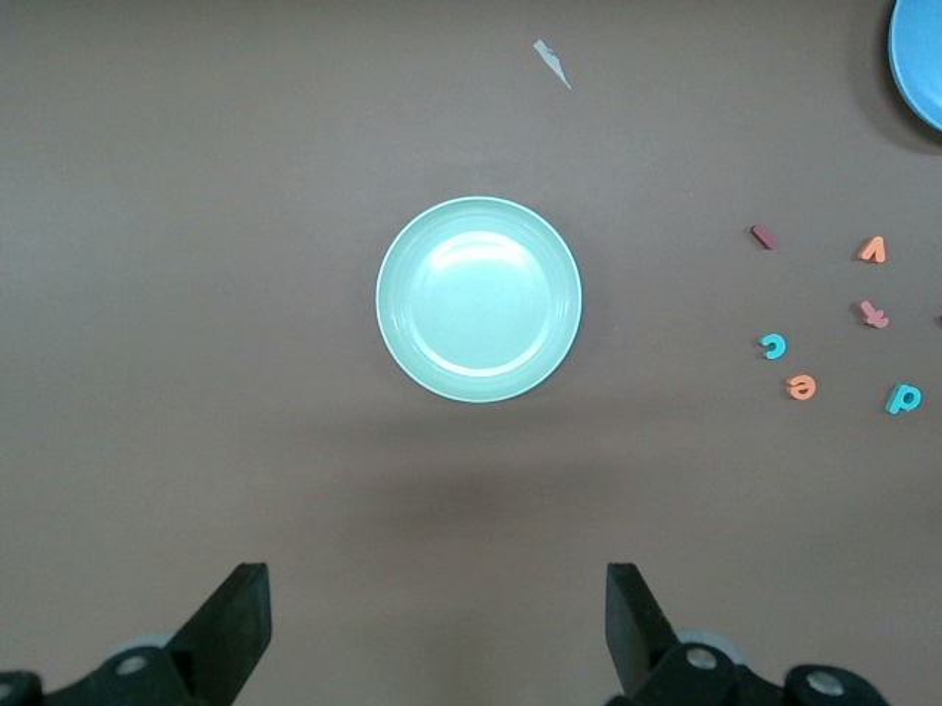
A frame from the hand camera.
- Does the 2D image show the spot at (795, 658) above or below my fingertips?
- below
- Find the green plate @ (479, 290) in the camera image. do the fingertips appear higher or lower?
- lower
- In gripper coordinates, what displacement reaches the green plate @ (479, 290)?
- 13 mm right, 95 mm up, 409 mm forward
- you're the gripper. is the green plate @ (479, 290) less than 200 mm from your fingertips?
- no
